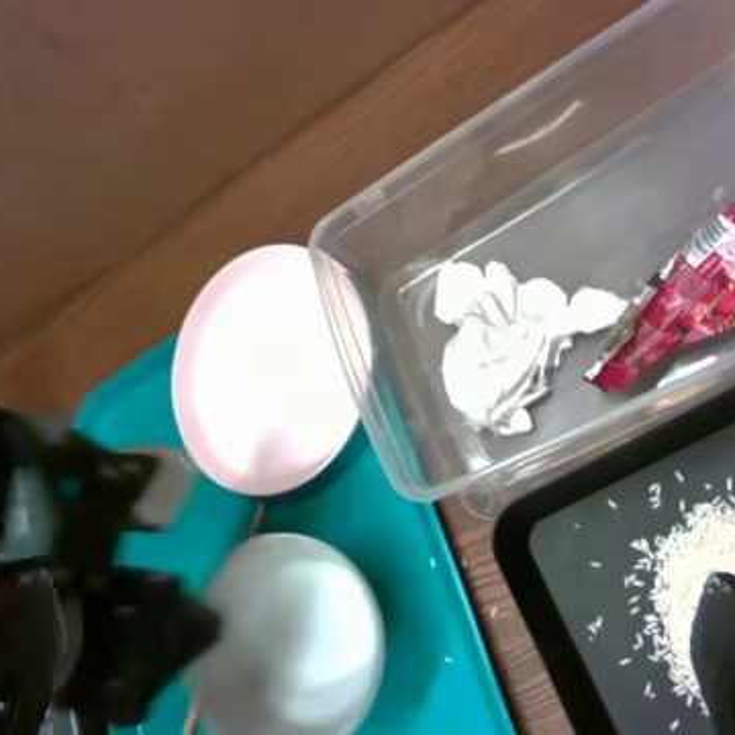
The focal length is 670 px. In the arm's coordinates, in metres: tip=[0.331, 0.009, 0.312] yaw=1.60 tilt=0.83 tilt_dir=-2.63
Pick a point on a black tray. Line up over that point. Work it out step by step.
Black tray: pixel (584, 552)
Spot straight below the gripper: (632, 571)
Error right in the picture ≈ -0.026 m
Error up in the picture ≈ 0.011 m
Picture right, in the arm's axes = (cos(yaw), sin(yaw)) = (cos(1.60), sin(1.60)) = (-0.029, 1.000)
Picture up, in the arm's axes = (-sin(yaw), cos(yaw)) = (-1.000, -0.029)
Move = error right × picture right + error up × picture up = -0.026 × (-0.029, 1.000) + 0.011 × (-1.000, -0.029) = (-0.010, -0.026) m
Goal = tip + move = (0.331, 0.009) + (-0.010, -0.026) = (0.321, -0.017) m
Length of the move = √((-0.010)² + (-0.026)²) = 0.028 m
Already lined up (within 0.02 m)? 0.028 ≥ 0.02, so no
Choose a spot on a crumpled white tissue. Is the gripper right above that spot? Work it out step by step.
Crumpled white tissue: pixel (513, 335)
Spot straight below the gripper: (632, 571)
Error right in the picture ≈ -0.053 m
Error up in the picture ≈ 0.138 m
Picture right, in the arm's axes = (cos(yaw), sin(yaw)) = (cos(1.60), sin(1.60)) = (-0.029, 1.000)
Picture up, in the arm's axes = (-sin(yaw), cos(yaw)) = (-1.000, -0.029)
Move = error right × picture right + error up × picture up = -0.053 × (-0.029, 1.000) + 0.138 × (-1.000, -0.029) = (-0.136, -0.057) m
Goal = tip + move = (0.331, 0.009) + (-0.136, -0.057) = (0.195, -0.048) m
Length of the move = √((-0.136)² + (-0.057)²) = 0.147 m
Lined up (within 0.02 m)? 0.147 ≥ 0.02, so no
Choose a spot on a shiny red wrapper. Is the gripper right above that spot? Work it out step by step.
Shiny red wrapper: pixel (703, 290)
Spot straight below the gripper: (632, 571)
Error right in the picture ≈ 0.053 m
Error up in the picture ≈ 0.152 m
Picture right, in the arm's axes = (cos(yaw), sin(yaw)) = (cos(1.60), sin(1.60)) = (-0.029, 1.000)
Picture up, in the arm's axes = (-sin(yaw), cos(yaw)) = (-1.000, -0.029)
Move = error right × picture right + error up × picture up = 0.053 × (-0.029, 1.000) + 0.152 × (-1.000, -0.029) = (-0.154, 0.049) m
Goal = tip + move = (0.331, 0.009) + (-0.154, 0.049) = (0.177, 0.058) m
Length of the move = √((-0.154)² + 0.049²) = 0.162 m
Lined up (within 0.02 m)? 0.162 ≥ 0.02, so no
